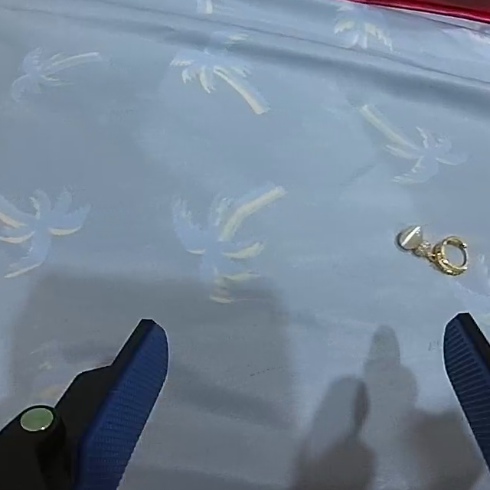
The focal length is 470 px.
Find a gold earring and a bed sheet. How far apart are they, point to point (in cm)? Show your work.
Gold earring: pixel (410, 240), depth ~ 17.8 cm
Bed sheet: pixel (62, 136), depth ~ 18.6 cm
Difference across the image ~ 15.3 cm
Depth difference = 18.6 - 17.8 = 0.8 cm
Distance = sqrt(difference across the image**2 + depth difference**2) = sqrt(15.3**2 + 0.8**2) = 15.3 cm
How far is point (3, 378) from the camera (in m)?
0.127
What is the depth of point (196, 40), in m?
0.229
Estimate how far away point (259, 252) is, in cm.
16.8
